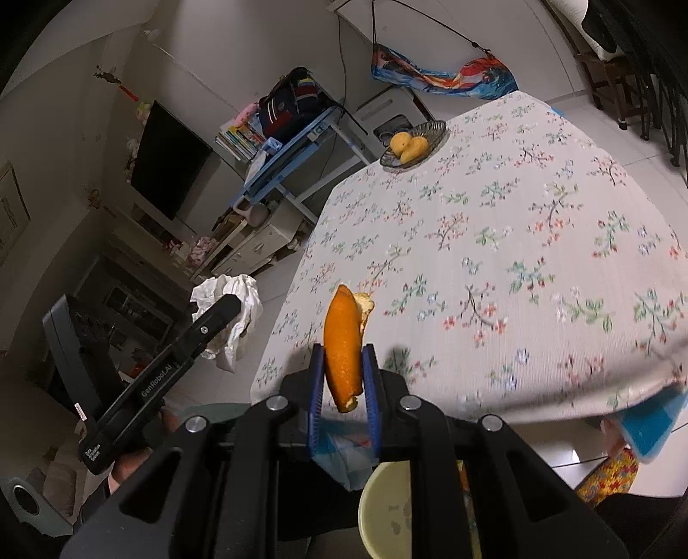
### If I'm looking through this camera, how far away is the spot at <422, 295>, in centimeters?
About 23.3 cm.

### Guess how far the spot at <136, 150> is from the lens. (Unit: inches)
About 62.5 in.

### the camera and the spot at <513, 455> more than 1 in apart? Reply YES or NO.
YES.

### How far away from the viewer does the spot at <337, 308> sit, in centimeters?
About 12.7 cm.

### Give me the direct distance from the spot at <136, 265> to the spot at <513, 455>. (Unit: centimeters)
About 516.1 cm.

